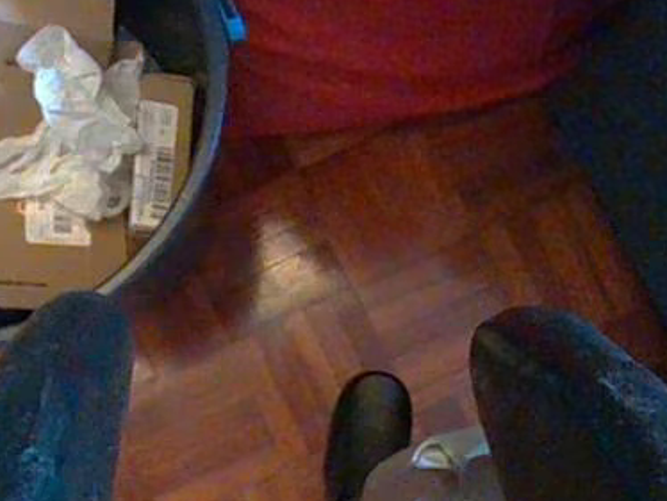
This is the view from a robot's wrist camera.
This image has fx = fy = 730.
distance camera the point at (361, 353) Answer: Somewhere near 65.7 centimetres.
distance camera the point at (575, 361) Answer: Somewhere near 8.3 centimetres.
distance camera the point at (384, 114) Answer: Somewhere near 63.1 centimetres.
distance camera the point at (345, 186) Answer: Somewhere near 67.8 centimetres.
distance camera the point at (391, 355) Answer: Somewhere near 65.8 centimetres.
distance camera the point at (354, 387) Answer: Somewhere near 64.1 centimetres.
